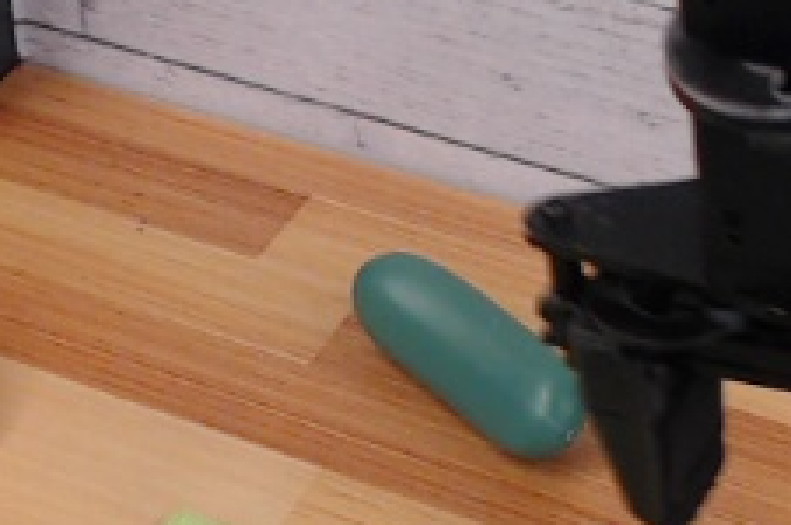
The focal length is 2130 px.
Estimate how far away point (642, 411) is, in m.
0.380
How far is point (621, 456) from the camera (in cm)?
39.3
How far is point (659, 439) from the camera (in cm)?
38.8
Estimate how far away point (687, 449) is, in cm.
40.2
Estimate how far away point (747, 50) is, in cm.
31.6
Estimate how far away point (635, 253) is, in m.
0.364
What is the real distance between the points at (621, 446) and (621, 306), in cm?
2.8
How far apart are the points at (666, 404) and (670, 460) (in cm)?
1.3
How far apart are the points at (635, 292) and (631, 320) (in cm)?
0.5
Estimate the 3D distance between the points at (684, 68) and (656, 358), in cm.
6.9
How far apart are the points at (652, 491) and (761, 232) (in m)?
0.071
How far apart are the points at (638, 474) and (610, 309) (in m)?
0.035
